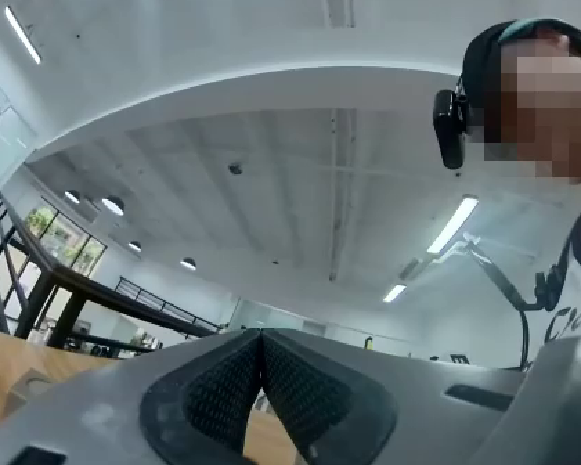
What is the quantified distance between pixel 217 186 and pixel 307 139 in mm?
2182

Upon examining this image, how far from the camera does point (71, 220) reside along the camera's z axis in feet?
14.33

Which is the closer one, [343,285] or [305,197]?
[305,197]

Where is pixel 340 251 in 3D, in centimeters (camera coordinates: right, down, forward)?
(113.1, 41.7, 467.2)

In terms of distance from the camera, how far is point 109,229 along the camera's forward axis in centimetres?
534.6

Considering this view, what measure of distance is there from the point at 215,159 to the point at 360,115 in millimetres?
2494

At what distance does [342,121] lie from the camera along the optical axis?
2.25 m

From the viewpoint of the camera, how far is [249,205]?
4.28 meters

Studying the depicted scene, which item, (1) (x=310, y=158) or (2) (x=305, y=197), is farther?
(2) (x=305, y=197)

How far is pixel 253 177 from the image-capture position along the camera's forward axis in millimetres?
3593

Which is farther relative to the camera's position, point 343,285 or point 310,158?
point 343,285

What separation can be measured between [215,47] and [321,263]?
4.95 m

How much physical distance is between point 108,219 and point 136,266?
6.232ft

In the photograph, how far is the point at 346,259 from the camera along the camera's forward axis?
16.077 feet

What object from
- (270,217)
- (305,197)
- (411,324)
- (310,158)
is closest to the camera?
(310,158)

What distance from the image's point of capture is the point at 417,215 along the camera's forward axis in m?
3.19

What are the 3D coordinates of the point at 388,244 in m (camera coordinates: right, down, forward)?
(1.917, 0.233, 4.006)

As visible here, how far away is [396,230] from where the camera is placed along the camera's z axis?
11.883 feet

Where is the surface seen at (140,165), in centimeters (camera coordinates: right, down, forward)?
(-328.7, -151.0, 375.1)

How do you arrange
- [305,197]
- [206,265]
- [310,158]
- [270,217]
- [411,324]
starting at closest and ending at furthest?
[310,158] → [305,197] → [270,217] → [411,324] → [206,265]

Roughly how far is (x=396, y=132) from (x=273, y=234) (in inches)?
135.15

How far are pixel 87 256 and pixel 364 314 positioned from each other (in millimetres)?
8817

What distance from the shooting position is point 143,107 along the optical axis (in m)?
1.15
